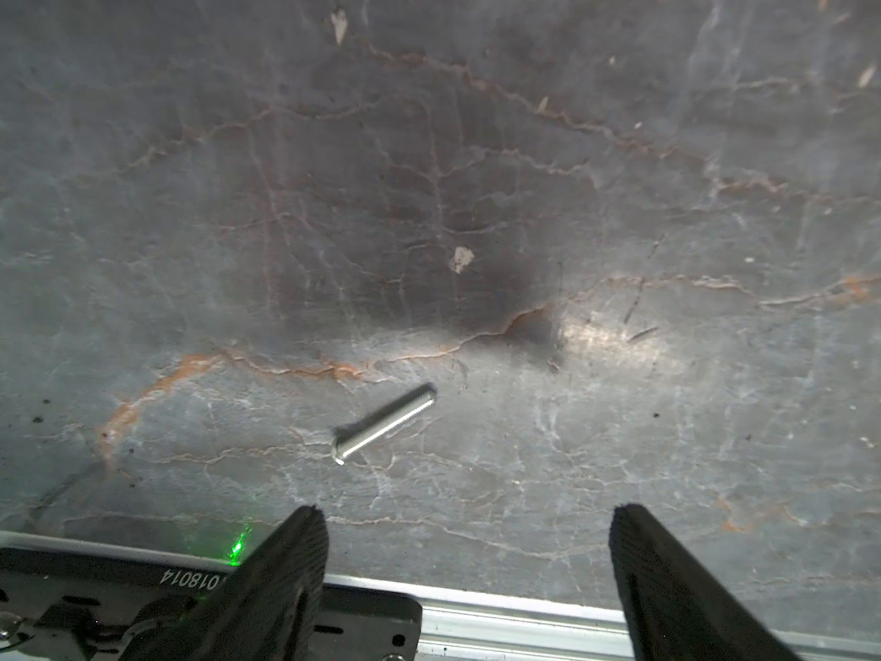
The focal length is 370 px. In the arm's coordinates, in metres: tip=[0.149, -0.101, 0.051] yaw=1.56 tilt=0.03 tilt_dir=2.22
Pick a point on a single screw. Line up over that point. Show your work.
Single screw: pixel (384, 424)
Going straight down, the gripper lands at: (459, 421)
Offset right in the image ≈ -0.026 m
Offset up in the image ≈ 0.001 m
Image right, in the arm's axes = (cos(yaw), sin(yaw)) = (cos(1.56), sin(1.56)) = (0.011, 1.000)
Image up, in the arm's axes = (-sin(yaw), cos(yaw)) = (-1.000, 0.011)
Move = offset right × image right + offset up × image up = -0.026 × (0.011, 1.000) + 0.001 × (-1.000, 0.011) = (-0.001, -0.026) m
Goal = tip + move = (0.149, -0.101) + (-0.001, -0.026) = (0.148, -0.127) m
Distance to move = √((-0.001)² + (-0.026)²) = 0.026 m
Lined up to begin with (within 0.02 m)? 0.026 ≥ 0.02, so no
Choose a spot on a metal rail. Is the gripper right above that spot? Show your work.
Metal rail: pixel (501, 618)
Going straight down, the gripper lands at: (459, 421)
Offset right in the image ≈ 0.020 m
Offset up in the image ≈ -0.118 m
Image right, in the arm's axes = (cos(yaw), sin(yaw)) = (cos(1.56), sin(1.56)) = (0.011, 1.000)
Image up, in the arm's axes = (-sin(yaw), cos(yaw)) = (-1.000, 0.011)
Move = offset right × image right + offset up × image up = 0.020 × (0.011, 1.000) + (-0.118) × (-1.000, 0.011) = (0.118, 0.019) m
Goal = tip + move = (0.149, -0.101) + (0.118, 0.019) = (0.267, -0.082) m
Distance to move = √(0.118² + 0.019²) = 0.120 m
Lined up (within 0.02 m)? 0.120 ≥ 0.02, so no
